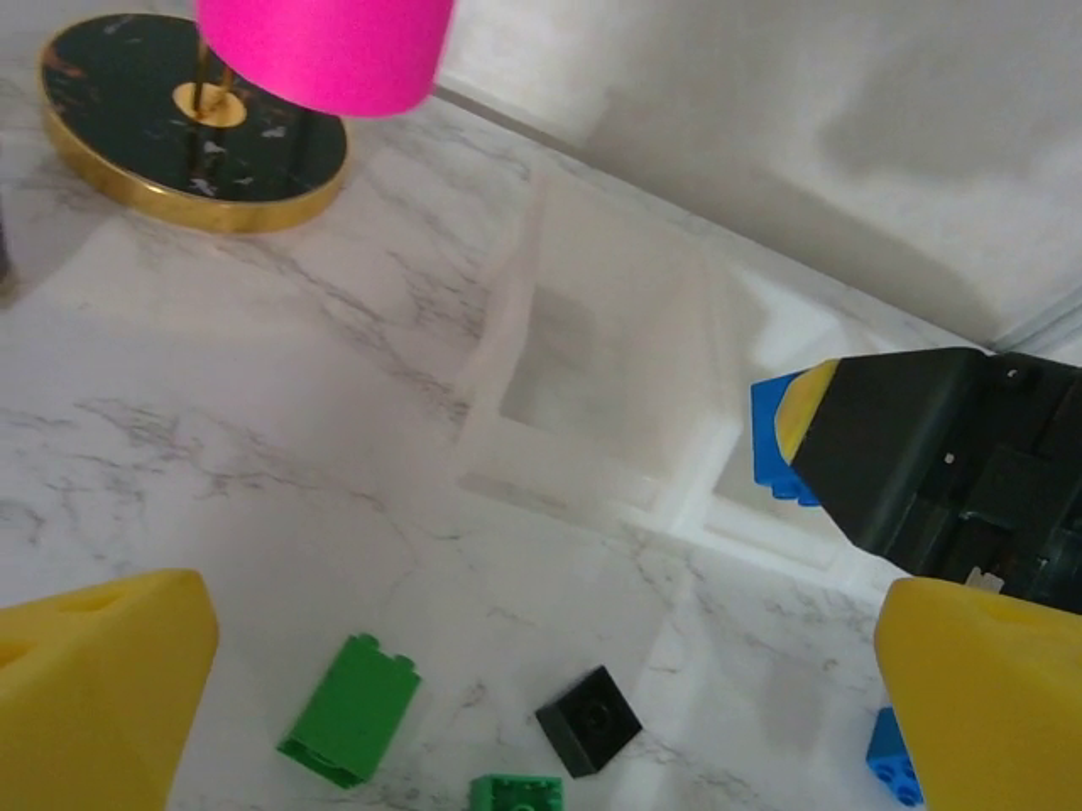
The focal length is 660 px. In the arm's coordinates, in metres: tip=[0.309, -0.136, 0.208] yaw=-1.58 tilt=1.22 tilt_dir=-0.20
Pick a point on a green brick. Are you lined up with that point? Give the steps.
Green brick: at (340, 739)
Where the gripper would land if lowered vertically: (281, 778)
Gap right in the image ≈ 0.012 m
Gap up in the image ≈ 0.010 m
Image right, in the arm's axes = (cos(yaw), sin(yaw)) = (cos(-1.58), sin(-1.58)) = (-0.009, -1.000)
Image up, in the arm's axes = (-sin(yaw), cos(yaw)) = (1.000, -0.009)
Move = gap right × image right + gap up × image up = 0.012 × (-0.009, -1.000) + 0.010 × (1.000, -0.009) = (0.010, -0.012) m
Target = tip + move = (0.309, -0.136) + (0.010, -0.012) = (0.319, -0.148) m
Distance to move = √(0.010² + (-0.012)²) = 0.016 m
Lined up (within 0.02 m)? 0.016 < 0.02, so yes
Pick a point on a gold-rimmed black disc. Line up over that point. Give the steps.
Gold-rimmed black disc: at (254, 168)
Where the gripper would land if lowered vertically: (281, 778)
Gap right in the image ≈ -0.090 m
Gap up in the image ≈ 0.280 m
Image right, in the arm's axes = (cos(yaw), sin(yaw)) = (cos(-1.58), sin(-1.58)) = (-0.009, -1.000)
Image up, in the arm's axes = (-sin(yaw), cos(yaw)) = (1.000, -0.009)
Move = gap right × image right + gap up × image up = -0.090 × (-0.009, -1.000) + 0.280 × (1.000, -0.009) = (0.281, 0.087) m
Target = tip + move = (0.309, -0.136) + (0.281, 0.087) = (0.590, -0.049) m
Distance to move = √(0.281² + 0.087²) = 0.294 m
Already lined up (within 0.02 m)? 0.294 ≥ 0.02, so no
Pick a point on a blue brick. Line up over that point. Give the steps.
Blue brick: at (888, 756)
Where the gripper would land if lowered vertically: (281, 778)
Gap right in the image ≈ 0.306 m
Gap up in the image ≈ 0.034 m
Image right, in the arm's axes = (cos(yaw), sin(yaw)) = (cos(-1.58), sin(-1.58)) = (-0.009, -1.000)
Image up, in the arm's axes = (-sin(yaw), cos(yaw)) = (1.000, -0.009)
Move = gap right × image right + gap up × image up = 0.306 × (-0.009, -1.000) + 0.034 × (1.000, -0.009) = (0.031, -0.306) m
Target = tip + move = (0.309, -0.136) + (0.031, -0.306) = (0.340, -0.442) m
Distance to move = √(0.031² + (-0.306)²) = 0.308 m
Already lined up (within 0.02 m)? 0.308 ≥ 0.02, so no
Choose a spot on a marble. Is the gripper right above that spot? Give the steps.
Marble: at (230, 406)
Where the gripper would land if lowered vertically: (281, 778)
Gap right in the image ≈ -0.058 m
Gap up in the image ≈ 0.144 m
Image right, in the arm's axes = (cos(yaw), sin(yaw)) = (cos(-1.58), sin(-1.58)) = (-0.009, -1.000)
Image up, in the arm's axes = (-sin(yaw), cos(yaw)) = (1.000, -0.009)
Move = gap right × image right + gap up × image up = -0.058 × (-0.009, -1.000) + 0.144 × (1.000, -0.009) = (0.145, 0.057) m
Target = tip + move = (0.309, -0.136) + (0.145, 0.057) = (0.454, -0.079) m
Distance to move = √(0.145² + 0.057²) = 0.156 m
Lined up (within 0.02 m)? 0.156 ≥ 0.02, so no
